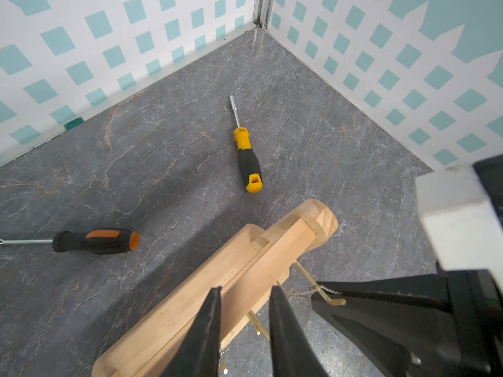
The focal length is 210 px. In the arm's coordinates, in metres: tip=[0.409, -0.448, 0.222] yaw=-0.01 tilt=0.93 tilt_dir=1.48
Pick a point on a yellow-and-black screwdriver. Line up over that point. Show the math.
Yellow-and-black screwdriver: at (249, 165)
Going straight down, the gripper lands at: (240, 300)
Offset right in the image ≈ 0.025 m
Offset up in the image ≈ 0.170 m
Image right, in the arm's axes = (cos(yaw), sin(yaw)) = (cos(-0.01), sin(-0.01)) = (1.000, -0.010)
Image up, in the arm's axes = (-sin(yaw), cos(yaw)) = (0.010, 1.000)
Move = offset right · image right + offset up · image up = 0.025 · (1.000, -0.010) + 0.170 · (0.010, 1.000) = (0.027, 0.170) m
Target = tip + move = (0.409, -0.448) + (0.027, 0.170) = (0.436, -0.278) m
Length of the move = √(0.027² + 0.170²) = 0.172 m
Lined up before the move (within 0.02 m)? 0.172 ≥ 0.02, so no
